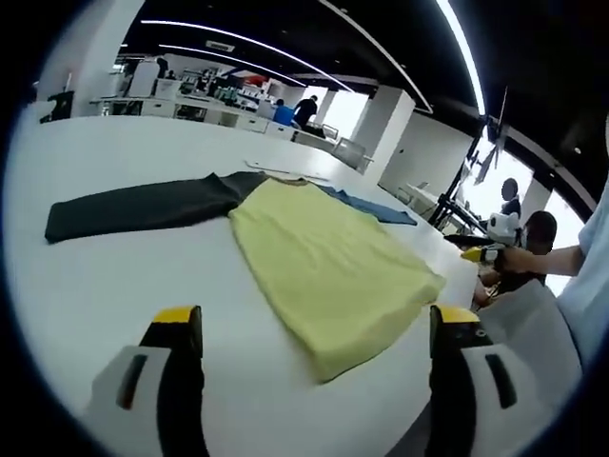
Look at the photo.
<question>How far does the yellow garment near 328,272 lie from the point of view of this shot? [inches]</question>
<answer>about 9.9 in</answer>
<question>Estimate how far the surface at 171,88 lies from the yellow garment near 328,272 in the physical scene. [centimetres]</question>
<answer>about 235.7 cm</answer>
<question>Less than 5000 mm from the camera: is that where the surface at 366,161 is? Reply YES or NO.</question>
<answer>YES</answer>
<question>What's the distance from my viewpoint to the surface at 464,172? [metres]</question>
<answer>about 0.792 m</answer>
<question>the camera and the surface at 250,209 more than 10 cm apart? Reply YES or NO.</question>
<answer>YES</answer>
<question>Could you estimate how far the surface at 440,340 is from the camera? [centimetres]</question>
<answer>about 7.2 cm</answer>
